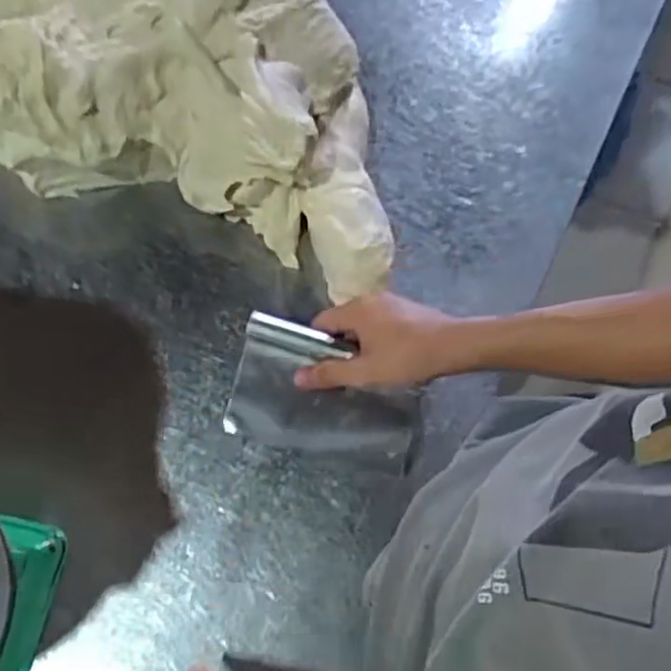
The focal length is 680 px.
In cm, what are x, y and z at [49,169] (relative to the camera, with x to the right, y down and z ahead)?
(-25.6, -14.2, 61.7)

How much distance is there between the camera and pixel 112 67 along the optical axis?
1.887ft

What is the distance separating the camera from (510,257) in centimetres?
65.1

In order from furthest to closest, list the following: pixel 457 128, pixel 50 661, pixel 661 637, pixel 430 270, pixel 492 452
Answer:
pixel 457 128 > pixel 430 270 > pixel 50 661 > pixel 492 452 > pixel 661 637

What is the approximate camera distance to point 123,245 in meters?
0.638

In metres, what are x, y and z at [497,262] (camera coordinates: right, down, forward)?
(0.146, -0.061, 0.647)

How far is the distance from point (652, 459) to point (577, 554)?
54 millimetres

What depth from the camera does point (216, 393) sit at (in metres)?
0.567

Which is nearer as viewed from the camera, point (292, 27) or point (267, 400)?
point (267, 400)

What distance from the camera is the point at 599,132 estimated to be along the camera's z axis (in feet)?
2.367

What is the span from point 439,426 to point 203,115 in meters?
0.326

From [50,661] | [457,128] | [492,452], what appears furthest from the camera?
[457,128]

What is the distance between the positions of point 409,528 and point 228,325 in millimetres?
258

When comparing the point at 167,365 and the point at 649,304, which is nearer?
the point at 649,304

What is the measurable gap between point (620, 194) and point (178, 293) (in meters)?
1.512

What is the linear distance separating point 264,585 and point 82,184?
0.404 meters

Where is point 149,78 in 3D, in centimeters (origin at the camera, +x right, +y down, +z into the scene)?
(-15.6, -20.5, 58.7)

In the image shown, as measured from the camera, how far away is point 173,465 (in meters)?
0.541

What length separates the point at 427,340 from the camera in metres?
0.497

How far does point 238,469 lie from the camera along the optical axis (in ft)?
1.777

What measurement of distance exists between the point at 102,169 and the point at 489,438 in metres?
0.412

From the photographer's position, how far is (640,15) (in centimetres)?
79.5
